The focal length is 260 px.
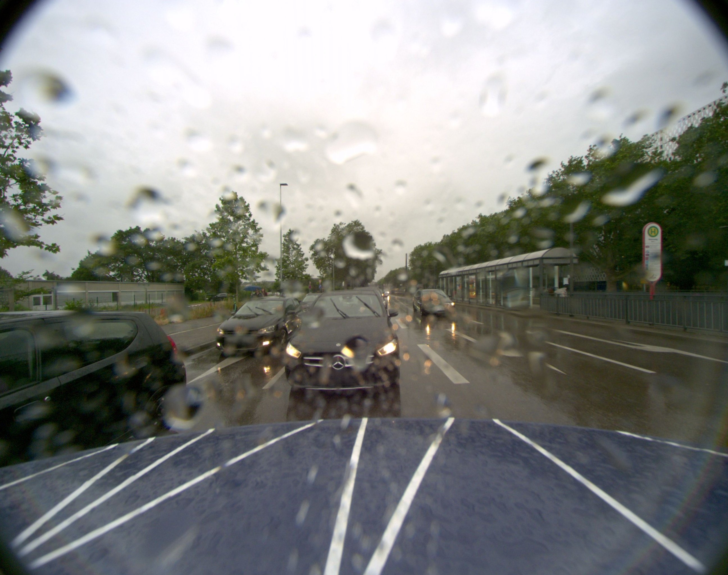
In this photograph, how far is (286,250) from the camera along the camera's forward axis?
1229 inches

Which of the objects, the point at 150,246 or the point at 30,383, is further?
the point at 150,246

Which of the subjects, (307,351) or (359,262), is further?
(359,262)

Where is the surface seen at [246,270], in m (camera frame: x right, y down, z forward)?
(-8.92, -1.49, 19.11)

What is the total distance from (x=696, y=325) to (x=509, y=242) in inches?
1917

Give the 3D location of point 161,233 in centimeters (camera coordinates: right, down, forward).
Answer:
(-4907, -1363, 6159)

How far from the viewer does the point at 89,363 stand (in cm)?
256

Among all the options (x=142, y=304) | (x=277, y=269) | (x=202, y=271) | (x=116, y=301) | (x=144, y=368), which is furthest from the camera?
(x=202, y=271)

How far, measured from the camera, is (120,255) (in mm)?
54494

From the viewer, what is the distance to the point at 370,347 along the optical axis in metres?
3.65

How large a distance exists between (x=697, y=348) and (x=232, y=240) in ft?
72.5

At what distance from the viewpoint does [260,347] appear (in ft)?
19.8

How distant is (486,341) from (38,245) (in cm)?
1387

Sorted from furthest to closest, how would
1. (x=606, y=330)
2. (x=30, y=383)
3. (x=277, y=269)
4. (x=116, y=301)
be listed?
(x=116, y=301) > (x=277, y=269) > (x=606, y=330) > (x=30, y=383)

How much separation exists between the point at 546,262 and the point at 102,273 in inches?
3025

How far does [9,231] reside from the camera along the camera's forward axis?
7.24 metres

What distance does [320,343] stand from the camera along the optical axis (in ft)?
12.3

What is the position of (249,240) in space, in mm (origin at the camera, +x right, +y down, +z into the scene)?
(-8951, -3838, 19694)

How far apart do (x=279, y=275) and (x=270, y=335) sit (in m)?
25.4

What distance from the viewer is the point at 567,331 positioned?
10.5 meters

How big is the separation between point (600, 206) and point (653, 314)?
3187 cm

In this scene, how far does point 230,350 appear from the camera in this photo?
5.95 m

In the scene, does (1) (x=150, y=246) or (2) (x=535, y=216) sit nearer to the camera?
(2) (x=535, y=216)
